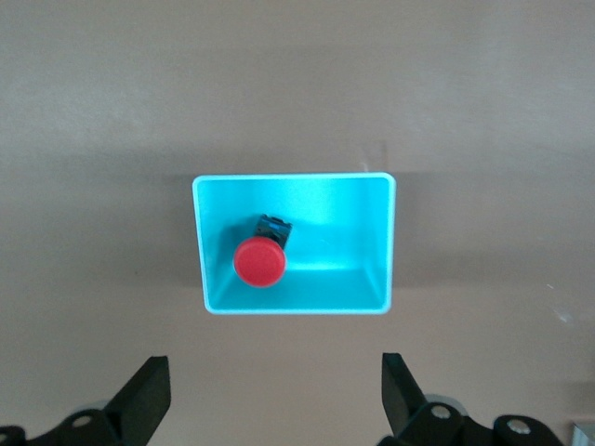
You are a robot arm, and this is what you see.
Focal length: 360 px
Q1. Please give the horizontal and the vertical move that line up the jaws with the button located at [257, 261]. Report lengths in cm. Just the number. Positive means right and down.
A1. (-2.0, -2.9)

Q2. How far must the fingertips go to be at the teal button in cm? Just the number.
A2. No teal button visible.

